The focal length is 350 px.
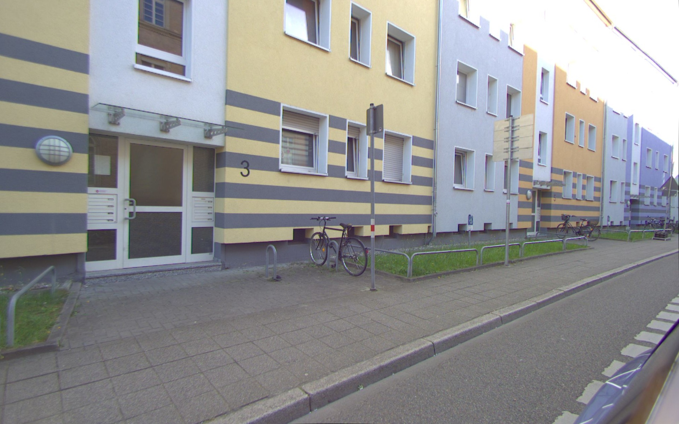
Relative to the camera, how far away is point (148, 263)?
6097 millimetres

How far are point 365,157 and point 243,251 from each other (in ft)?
12.9

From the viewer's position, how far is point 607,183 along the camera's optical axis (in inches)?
821

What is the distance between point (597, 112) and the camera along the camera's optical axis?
19931 mm

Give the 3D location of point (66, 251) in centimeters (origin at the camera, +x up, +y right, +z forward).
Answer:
(-60, -381, 499)

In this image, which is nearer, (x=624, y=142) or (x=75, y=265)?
(x=75, y=265)

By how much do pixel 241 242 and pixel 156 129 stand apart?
2.48m

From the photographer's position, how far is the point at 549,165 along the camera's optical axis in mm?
16234

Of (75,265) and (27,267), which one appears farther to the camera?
(75,265)

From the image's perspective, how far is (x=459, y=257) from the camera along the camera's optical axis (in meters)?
8.28

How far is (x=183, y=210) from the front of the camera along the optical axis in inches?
251

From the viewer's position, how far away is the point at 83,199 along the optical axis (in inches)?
201

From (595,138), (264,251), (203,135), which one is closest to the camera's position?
(203,135)

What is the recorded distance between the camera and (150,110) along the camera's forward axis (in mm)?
5717

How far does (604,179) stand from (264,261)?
22402mm

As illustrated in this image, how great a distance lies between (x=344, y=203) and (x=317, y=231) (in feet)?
4.35

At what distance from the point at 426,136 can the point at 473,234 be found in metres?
4.28

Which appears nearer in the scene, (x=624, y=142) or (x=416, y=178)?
(x=416, y=178)

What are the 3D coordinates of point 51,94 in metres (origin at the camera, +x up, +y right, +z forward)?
(1.50, -3.89, 4.81)

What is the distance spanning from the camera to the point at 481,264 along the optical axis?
312 inches

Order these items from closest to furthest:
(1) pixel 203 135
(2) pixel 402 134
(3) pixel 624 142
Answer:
1. (1) pixel 203 135
2. (2) pixel 402 134
3. (3) pixel 624 142

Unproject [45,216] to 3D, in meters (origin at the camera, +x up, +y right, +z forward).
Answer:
(-0.11, -3.98, 4.82)

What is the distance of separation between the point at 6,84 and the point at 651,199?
3590 centimetres
